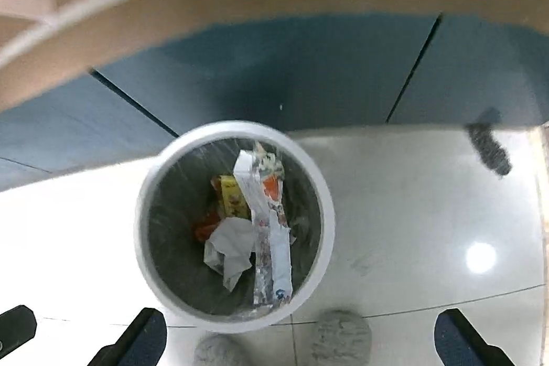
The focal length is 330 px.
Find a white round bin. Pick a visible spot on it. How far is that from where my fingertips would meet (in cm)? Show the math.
Where the fingertips would meet: at (302, 308), depth ≈ 12.9 cm
White round bin: at (175, 197), depth ≈ 40.7 cm
Ahead = object depth - fingertip depth = 40.7 - 12.9 = 27.8 cm
Right of the fingertips ≈ -16.5 cm
Down from the fingertips ≈ -6.5 cm
Straight-line distance = √(ahead² + right² + down²) = √(27.8² + (-16.5)² + (-6.5)²) = 33.0 cm
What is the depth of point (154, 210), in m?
0.37
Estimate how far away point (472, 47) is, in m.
0.24
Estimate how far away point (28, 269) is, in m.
0.61
